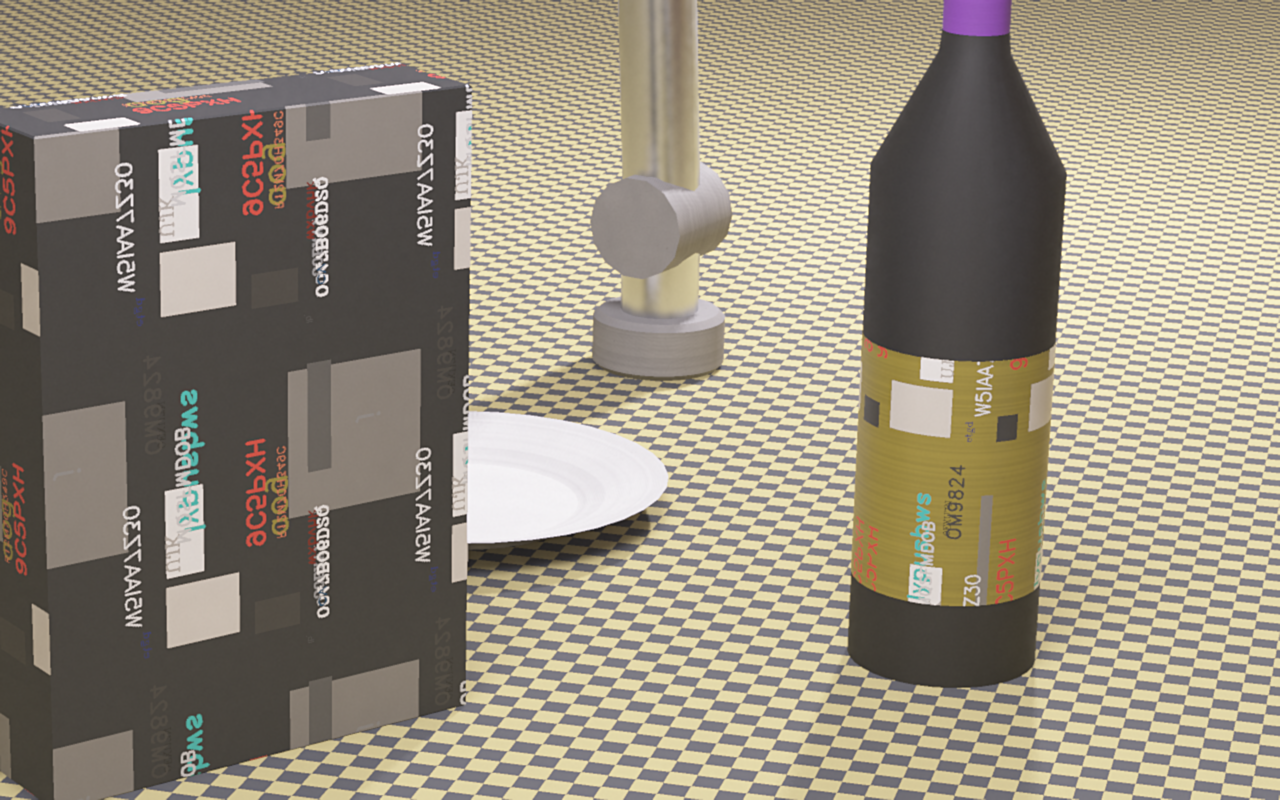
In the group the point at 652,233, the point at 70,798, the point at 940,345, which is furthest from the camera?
the point at 652,233

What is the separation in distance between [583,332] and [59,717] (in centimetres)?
76.9

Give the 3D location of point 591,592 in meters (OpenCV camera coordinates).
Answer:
(-0.024, 0.094, 1.556)

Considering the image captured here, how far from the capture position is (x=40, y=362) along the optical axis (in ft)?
4.064

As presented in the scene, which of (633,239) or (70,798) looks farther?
(633,239)

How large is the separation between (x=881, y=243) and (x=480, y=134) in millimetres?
1186

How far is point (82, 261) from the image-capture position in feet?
4.064

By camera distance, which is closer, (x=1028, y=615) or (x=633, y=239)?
(x=1028, y=615)

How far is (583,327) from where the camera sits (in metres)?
2.018

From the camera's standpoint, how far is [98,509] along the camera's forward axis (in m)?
1.271

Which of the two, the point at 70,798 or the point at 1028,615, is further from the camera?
the point at 1028,615

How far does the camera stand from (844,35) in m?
3.035

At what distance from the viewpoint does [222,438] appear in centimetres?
129.9

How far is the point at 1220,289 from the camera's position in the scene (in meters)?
2.150

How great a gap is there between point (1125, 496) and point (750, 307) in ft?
1.373

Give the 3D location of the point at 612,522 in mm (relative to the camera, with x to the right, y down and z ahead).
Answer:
(-14, 62, 1598)

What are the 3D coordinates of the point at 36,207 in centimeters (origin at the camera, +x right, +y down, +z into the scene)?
(-23.2, -7.4, 122.0)

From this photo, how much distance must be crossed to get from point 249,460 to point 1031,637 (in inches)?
15.18

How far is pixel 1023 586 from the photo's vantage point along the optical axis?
57.05 inches

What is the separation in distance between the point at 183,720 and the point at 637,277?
638mm

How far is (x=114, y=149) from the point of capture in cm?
123.5

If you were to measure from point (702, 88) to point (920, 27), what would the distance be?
395mm

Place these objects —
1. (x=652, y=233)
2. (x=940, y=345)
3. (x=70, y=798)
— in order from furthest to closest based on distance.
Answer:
(x=652, y=233)
(x=940, y=345)
(x=70, y=798)
